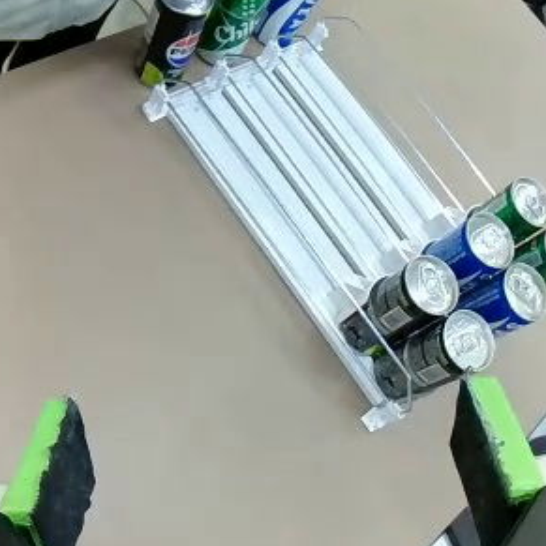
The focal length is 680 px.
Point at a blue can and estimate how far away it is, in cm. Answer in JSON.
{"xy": [479, 248], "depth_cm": 54.3}
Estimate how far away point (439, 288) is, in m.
0.531
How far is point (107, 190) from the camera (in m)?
0.612
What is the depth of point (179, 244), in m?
0.614
